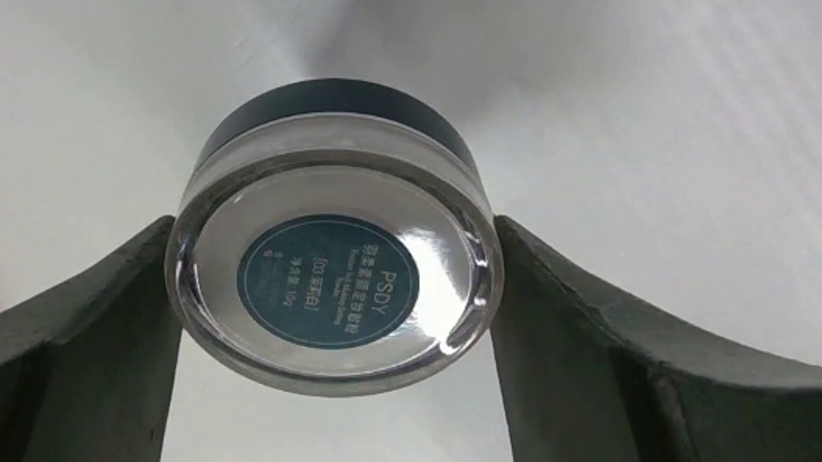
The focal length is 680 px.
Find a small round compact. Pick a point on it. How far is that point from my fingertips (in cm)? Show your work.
Where the fingertips would meet: at (334, 228), depth ≈ 15.0 cm
Small round compact: at (333, 255), depth ≈ 12.0 cm
Ahead = object depth − fingertip depth = 12.0 − 15.0 = -3.0 cm
Right of the fingertips ≈ 0.0 cm
Down from the fingertips ≈ 0.2 cm
Total distance = √(ahead² + right² + down²) = √((-3.0)² + 0.0² + 0.2²) = 3.0 cm
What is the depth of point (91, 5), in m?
0.19
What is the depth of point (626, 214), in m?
0.18
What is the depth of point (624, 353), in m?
0.07
